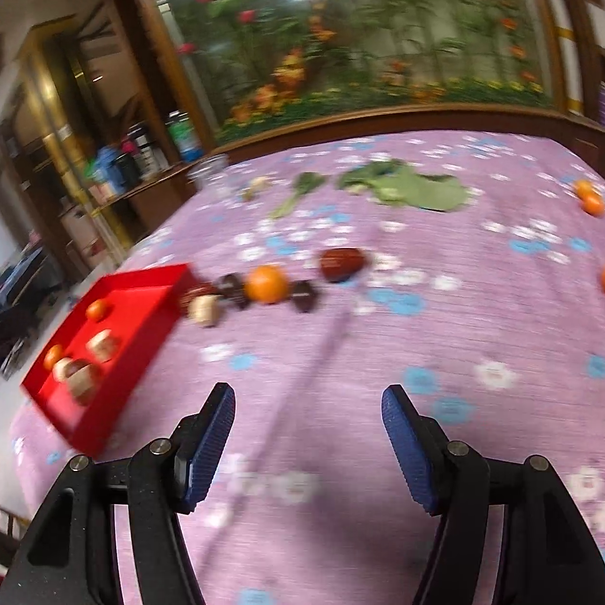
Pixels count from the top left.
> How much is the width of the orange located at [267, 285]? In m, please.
0.040m.
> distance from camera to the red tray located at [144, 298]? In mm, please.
358mm.
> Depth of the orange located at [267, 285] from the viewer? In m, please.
0.255m.
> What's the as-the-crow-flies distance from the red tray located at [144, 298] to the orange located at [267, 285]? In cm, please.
21.3cm.
